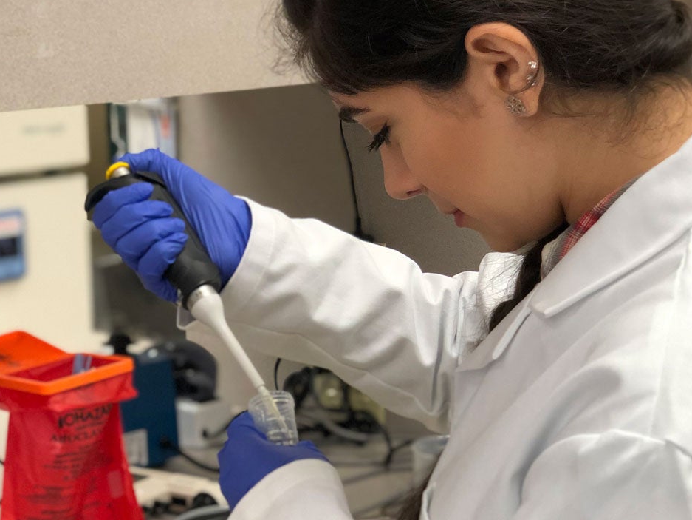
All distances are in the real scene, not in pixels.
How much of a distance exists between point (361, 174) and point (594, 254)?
351 mm

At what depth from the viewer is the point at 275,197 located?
62.3 inches

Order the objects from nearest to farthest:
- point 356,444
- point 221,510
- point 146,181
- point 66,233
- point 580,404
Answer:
1. point 580,404
2. point 146,181
3. point 221,510
4. point 356,444
5. point 66,233

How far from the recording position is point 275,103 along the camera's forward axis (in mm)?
1523

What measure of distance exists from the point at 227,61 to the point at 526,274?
44 centimetres

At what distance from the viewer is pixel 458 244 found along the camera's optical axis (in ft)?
3.44

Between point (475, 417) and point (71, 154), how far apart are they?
177 cm

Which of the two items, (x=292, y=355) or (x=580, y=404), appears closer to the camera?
(x=580, y=404)

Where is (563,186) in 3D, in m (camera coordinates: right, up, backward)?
(0.19, 0.07, -0.87)

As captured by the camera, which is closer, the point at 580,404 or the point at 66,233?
the point at 580,404

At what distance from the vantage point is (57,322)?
95.5 inches

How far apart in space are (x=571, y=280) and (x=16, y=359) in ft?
2.25

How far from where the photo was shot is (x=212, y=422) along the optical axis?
1691mm

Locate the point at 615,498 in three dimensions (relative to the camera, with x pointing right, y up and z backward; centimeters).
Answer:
(19, -16, -67)

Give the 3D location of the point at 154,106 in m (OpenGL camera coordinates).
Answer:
(-0.35, 0.28, -1.76)

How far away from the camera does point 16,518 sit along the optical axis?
1.07 metres

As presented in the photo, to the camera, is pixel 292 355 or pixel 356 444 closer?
pixel 292 355

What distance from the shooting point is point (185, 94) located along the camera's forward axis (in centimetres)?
113

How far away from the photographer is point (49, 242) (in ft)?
7.95

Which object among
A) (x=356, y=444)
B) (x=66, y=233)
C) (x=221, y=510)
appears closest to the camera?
(x=221, y=510)

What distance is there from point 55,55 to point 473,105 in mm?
443

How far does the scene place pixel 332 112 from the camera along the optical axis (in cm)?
140

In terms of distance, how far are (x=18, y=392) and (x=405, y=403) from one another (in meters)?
0.44
